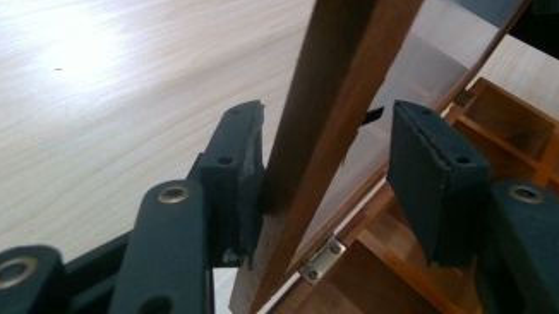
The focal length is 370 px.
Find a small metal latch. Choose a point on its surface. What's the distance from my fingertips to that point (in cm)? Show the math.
Where the fingertips would meet: at (323, 133), depth ≈ 11.4 cm
Small metal latch: at (323, 259), depth ≈ 15.9 cm
Ahead = object depth − fingertip depth = 15.9 − 11.4 = 4.5 cm
Right of the fingertips ≈ 0.4 cm
Down from the fingertips ≈ 5.7 cm
Straight-line distance = √(ahead² + right² + down²) = √(4.5² + 0.4² + 5.7²) = 7.3 cm
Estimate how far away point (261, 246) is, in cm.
9.1
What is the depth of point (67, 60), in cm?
28.7
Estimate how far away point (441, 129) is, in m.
0.083
